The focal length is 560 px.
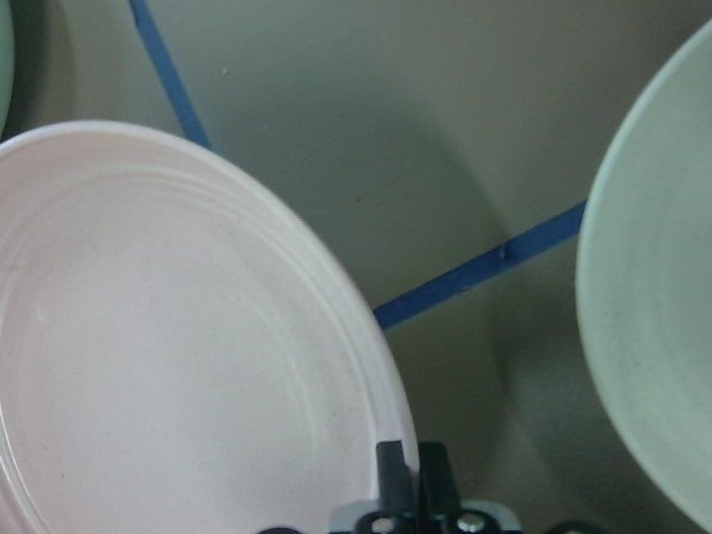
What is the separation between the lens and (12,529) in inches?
8.52

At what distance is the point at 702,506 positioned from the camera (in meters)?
0.182

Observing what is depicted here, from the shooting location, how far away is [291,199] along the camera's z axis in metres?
0.251

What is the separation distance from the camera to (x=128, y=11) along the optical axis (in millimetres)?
277

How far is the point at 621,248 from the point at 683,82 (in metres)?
0.056

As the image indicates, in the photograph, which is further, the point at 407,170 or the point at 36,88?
the point at 36,88

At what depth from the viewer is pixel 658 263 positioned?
0.193 meters

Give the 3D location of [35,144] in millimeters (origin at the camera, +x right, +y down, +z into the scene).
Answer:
(-102, -39, 180)

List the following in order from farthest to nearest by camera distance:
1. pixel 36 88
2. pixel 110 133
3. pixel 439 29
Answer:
1. pixel 36 88
2. pixel 439 29
3. pixel 110 133

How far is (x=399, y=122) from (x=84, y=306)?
0.463 feet

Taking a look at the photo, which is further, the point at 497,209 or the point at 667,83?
the point at 497,209

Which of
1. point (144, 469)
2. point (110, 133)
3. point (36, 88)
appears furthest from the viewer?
point (36, 88)

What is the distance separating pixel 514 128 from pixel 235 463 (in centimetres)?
16.1

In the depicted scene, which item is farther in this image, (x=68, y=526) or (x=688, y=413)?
(x=68, y=526)

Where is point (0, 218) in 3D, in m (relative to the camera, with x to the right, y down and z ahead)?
(-0.127, -0.017, 0.203)

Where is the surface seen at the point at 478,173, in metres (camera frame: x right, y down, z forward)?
(0.049, -0.037, 0.223)

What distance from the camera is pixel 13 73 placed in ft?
0.948

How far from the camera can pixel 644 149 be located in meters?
0.185

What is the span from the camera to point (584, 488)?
0.213 m

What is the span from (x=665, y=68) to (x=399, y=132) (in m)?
0.098

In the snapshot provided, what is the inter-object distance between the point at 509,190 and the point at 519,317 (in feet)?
0.164

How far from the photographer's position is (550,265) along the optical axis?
21.5cm

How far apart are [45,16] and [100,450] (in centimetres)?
22.6
